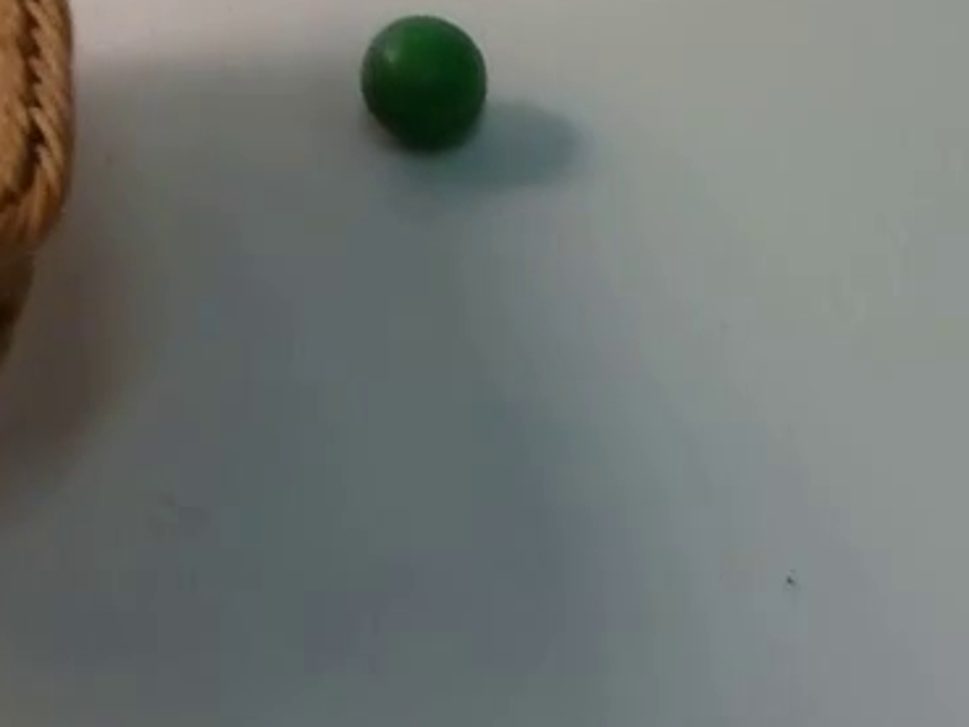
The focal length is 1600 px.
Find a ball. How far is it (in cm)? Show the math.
Pixel: (424, 80)
Edge pixels: (424, 17), (424, 153)
Apparent span = 153 − 17 = 136 px
Real span ≈ 4.6 cm
Depth = focal length × real span / apparent span = 1600 × 4.6 / 136 = 54.1 cm
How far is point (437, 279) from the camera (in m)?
0.524
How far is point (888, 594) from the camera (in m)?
0.453
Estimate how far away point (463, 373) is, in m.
0.499
